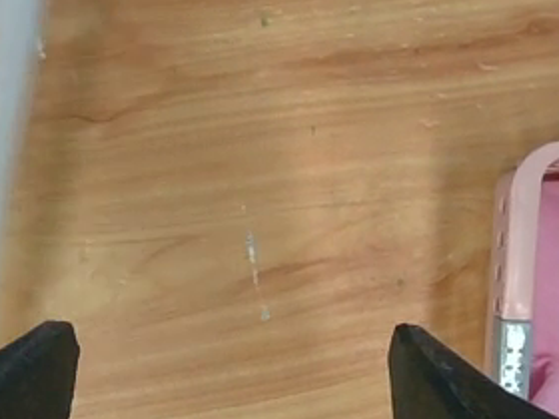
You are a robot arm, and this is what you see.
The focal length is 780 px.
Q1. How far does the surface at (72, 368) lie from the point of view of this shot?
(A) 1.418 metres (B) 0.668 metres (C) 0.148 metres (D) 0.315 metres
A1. (C)

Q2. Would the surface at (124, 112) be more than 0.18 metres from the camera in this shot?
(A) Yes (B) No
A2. (A)

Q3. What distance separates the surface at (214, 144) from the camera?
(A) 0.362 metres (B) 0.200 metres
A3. (A)

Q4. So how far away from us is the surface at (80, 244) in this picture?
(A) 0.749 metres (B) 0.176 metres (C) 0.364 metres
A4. (C)

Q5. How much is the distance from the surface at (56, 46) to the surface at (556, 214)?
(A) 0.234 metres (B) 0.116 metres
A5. (A)

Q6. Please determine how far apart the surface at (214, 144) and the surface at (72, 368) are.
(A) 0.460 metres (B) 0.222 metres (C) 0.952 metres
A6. (B)

